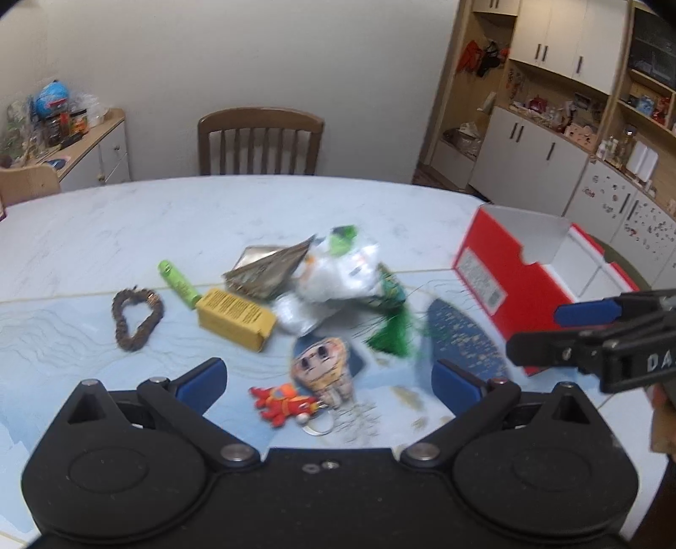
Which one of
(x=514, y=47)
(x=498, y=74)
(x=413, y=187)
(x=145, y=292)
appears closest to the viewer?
(x=145, y=292)

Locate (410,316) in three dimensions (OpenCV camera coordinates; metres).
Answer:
(0.093, 0.034, 0.364)

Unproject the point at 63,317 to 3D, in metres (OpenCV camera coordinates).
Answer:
(-0.309, 0.034, 0.263)

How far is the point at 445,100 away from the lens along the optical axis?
8.536 feet

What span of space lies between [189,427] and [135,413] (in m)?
0.028

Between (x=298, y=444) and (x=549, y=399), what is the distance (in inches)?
8.02

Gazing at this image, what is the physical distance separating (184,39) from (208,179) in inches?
29.45

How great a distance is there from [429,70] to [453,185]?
72.01 inches

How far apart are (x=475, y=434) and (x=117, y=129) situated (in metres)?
1.207

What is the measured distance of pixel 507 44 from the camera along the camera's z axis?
1959 millimetres

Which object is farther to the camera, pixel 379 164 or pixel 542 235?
pixel 379 164

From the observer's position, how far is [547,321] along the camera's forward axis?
0.947 ft

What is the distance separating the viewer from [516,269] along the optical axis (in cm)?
33.3

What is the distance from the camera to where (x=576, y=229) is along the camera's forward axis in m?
0.460

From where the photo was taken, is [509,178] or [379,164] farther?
[509,178]

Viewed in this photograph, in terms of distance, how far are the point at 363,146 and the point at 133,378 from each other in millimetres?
1299

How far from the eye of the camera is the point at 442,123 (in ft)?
9.140

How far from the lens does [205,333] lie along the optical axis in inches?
11.62

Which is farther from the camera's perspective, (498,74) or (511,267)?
(498,74)

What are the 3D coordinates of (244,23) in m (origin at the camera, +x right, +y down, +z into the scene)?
(-0.307, -0.928, 0.781)

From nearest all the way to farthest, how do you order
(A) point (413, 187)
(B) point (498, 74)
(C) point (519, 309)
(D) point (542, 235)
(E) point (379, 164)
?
(C) point (519, 309) < (D) point (542, 235) < (A) point (413, 187) < (E) point (379, 164) < (B) point (498, 74)

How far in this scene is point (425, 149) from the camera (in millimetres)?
3007

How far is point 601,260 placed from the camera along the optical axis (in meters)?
0.410
